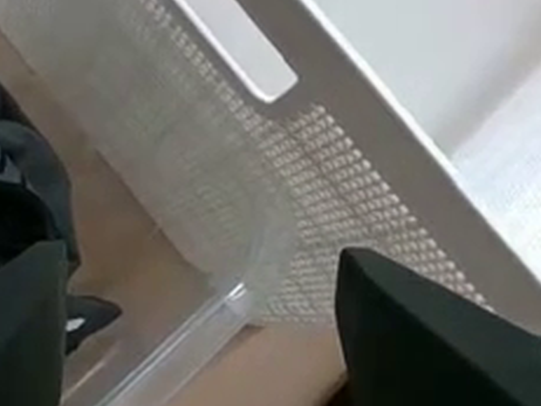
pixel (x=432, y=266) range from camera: 23.2 centimetres.
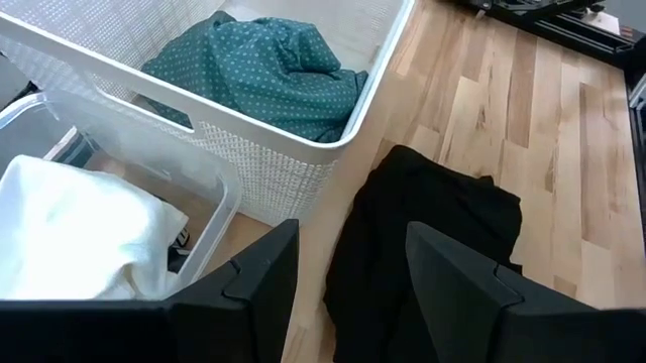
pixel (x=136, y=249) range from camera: 22.3 centimetres.
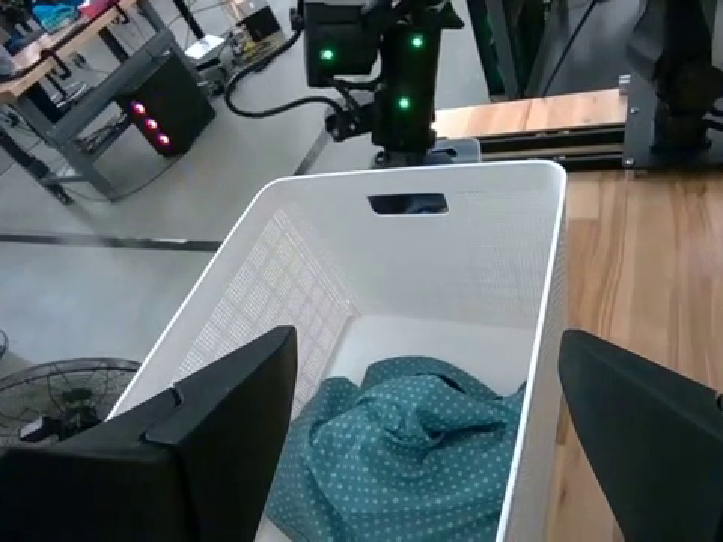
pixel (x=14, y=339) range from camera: 259.7 centimetres.
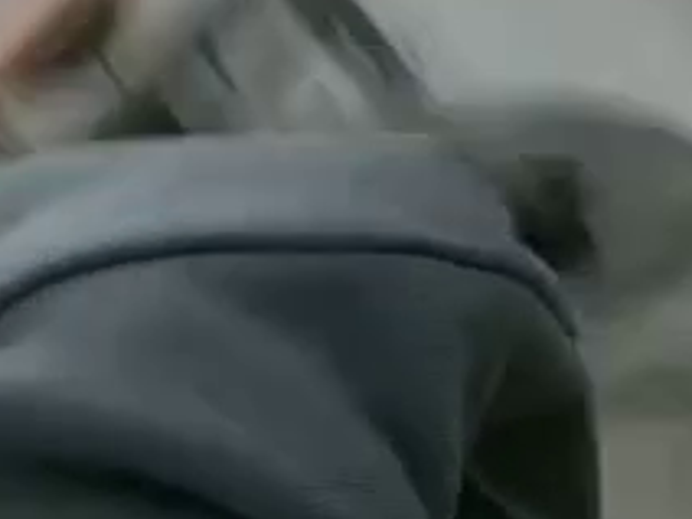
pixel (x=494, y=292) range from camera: 9.0 centimetres.
